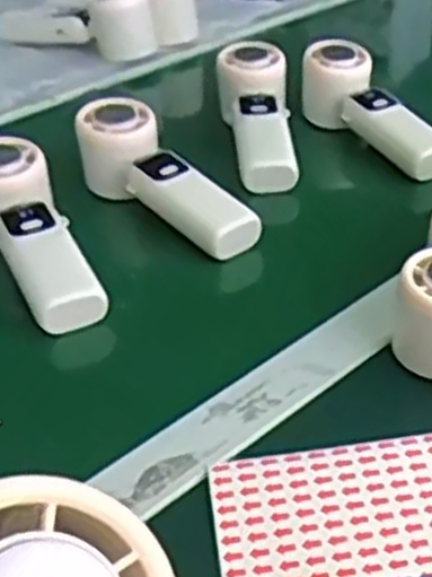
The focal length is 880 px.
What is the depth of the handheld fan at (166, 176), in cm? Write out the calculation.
Endpoints: (81, 107), (232, 259)
Physical span ≈ 15.2 cm
Apparent span = √((232 - 81)² + (259 - 107)²) = 214 px
Depth = focal length · physical span / apparent span = 880 · 15.2 / 214 = 62.5 cm
